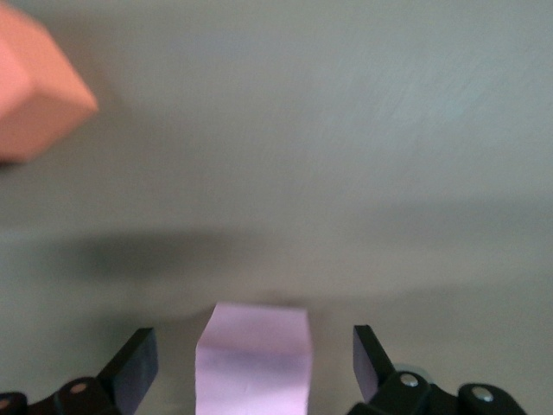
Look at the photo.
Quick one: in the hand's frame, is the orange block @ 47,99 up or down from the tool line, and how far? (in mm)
117 mm up.

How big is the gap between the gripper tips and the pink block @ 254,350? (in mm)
Around 10 mm.

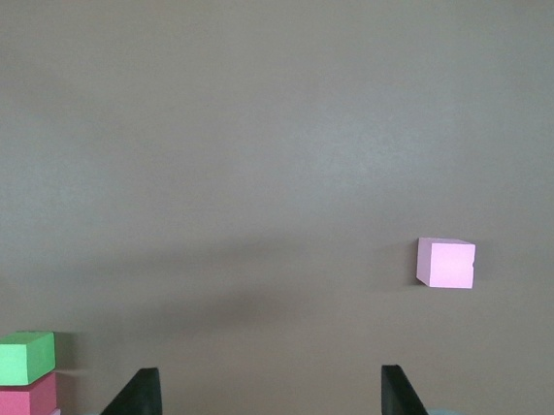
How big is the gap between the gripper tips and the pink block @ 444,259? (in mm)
Around 403 mm.

